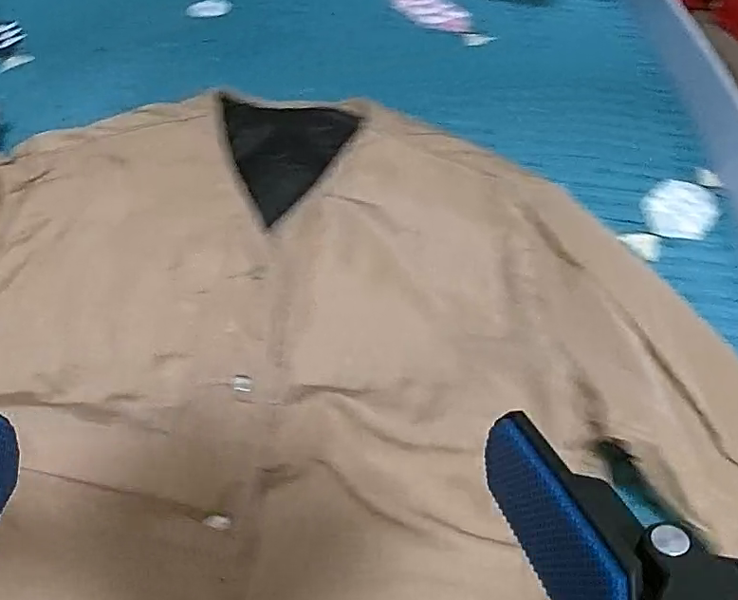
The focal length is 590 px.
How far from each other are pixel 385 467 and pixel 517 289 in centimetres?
15.4

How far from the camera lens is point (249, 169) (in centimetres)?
43.9

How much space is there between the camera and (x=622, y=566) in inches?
2.85

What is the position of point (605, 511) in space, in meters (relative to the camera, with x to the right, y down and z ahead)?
(0.039, 0.034, 0.085)

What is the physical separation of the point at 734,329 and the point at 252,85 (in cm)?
49.3

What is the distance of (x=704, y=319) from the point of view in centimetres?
44.5

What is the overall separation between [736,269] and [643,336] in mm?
184

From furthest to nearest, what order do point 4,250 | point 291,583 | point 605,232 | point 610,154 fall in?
point 610,154
point 605,232
point 4,250
point 291,583

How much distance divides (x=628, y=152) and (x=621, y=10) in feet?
0.952

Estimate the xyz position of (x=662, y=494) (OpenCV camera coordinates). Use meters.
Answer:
(0.190, 0.122, 0.323)

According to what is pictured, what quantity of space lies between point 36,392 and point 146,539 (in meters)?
0.110

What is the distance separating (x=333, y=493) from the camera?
1.043ft

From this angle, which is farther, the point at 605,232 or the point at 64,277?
the point at 605,232

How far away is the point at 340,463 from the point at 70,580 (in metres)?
0.164

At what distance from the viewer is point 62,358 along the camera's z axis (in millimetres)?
321

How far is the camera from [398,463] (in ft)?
1.067

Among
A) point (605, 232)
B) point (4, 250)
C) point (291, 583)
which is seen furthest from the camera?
point (605, 232)

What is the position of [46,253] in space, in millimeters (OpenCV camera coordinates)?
(-220, -30, 359)

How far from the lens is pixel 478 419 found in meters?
0.337

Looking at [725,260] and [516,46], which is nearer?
[725,260]

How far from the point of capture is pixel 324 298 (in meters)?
0.383

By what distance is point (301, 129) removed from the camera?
47.0 centimetres

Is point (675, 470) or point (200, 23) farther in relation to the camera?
point (200, 23)
